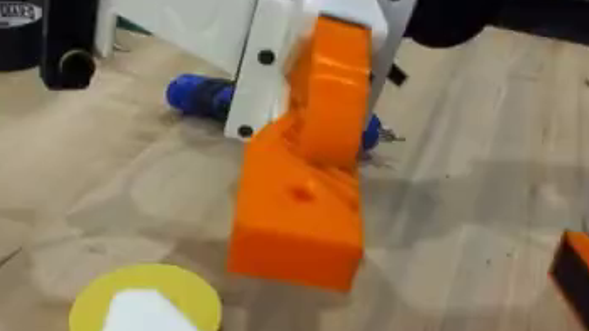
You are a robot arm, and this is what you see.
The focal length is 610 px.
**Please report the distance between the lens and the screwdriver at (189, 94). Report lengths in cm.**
58.7

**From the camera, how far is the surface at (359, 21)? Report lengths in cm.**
23.3

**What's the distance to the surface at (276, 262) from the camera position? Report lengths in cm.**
18.1

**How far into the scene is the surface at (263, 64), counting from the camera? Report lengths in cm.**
29.2

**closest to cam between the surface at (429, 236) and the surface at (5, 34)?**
surface at (429, 236)

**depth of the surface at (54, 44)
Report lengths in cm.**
33.6

